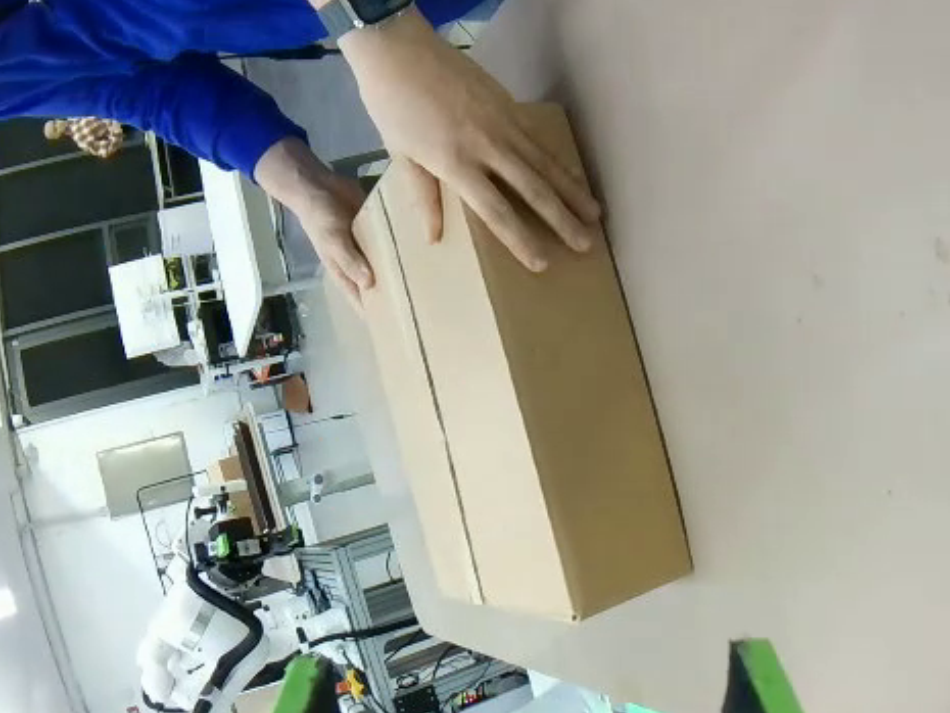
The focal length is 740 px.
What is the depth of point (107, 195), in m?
5.144
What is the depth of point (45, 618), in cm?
474.7
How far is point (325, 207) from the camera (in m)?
0.651
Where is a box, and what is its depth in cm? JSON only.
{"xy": [528, 432], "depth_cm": 45.3}
